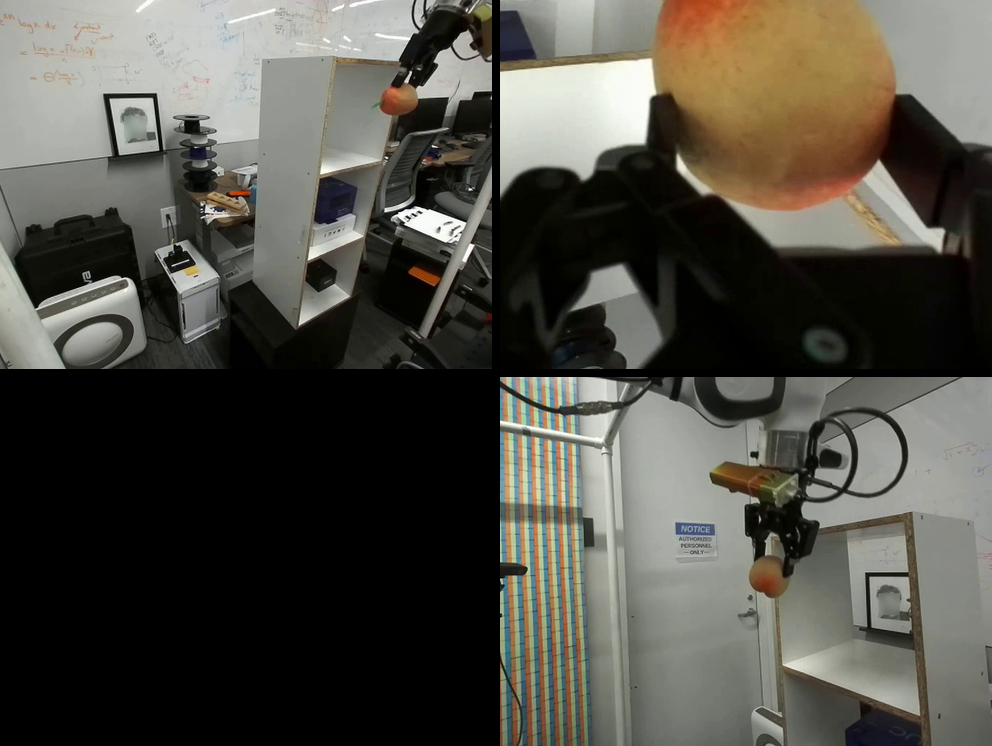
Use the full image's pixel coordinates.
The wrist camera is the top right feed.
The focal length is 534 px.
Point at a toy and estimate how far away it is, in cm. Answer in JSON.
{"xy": [774, 85], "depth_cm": 14.5}
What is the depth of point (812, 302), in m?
0.072
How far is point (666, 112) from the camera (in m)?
0.152
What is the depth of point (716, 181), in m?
0.158
